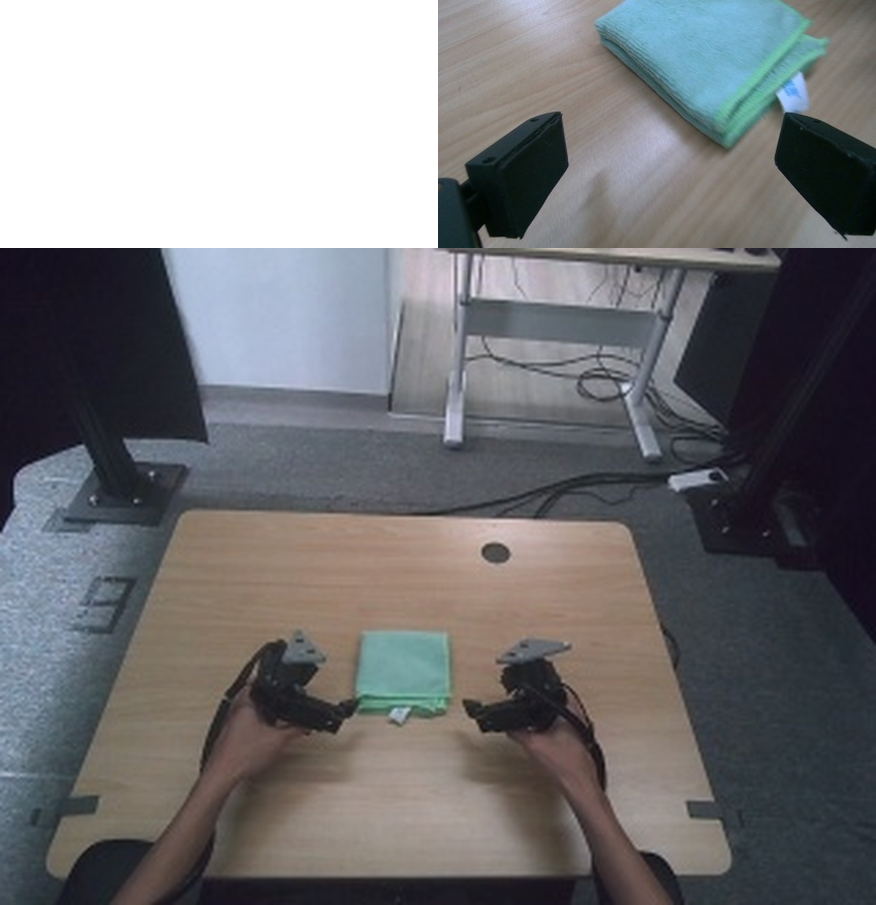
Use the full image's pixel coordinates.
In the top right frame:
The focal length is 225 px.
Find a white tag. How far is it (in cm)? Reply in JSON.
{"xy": [792, 93], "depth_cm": 14.2}
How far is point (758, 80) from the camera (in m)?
0.14
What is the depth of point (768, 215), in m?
0.12
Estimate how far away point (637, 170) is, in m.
0.13
